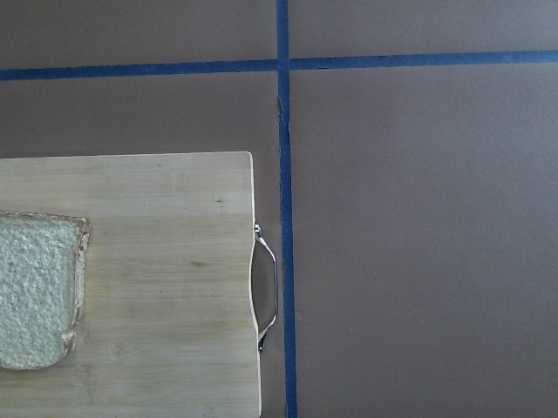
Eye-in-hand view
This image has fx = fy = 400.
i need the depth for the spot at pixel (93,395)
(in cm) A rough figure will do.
36 cm
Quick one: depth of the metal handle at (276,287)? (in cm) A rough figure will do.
38 cm
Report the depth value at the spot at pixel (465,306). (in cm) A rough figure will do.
38 cm
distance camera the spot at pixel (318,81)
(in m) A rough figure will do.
0.37 m
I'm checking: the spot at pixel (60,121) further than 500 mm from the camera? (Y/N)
N
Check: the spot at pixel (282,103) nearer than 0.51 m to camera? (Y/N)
Y
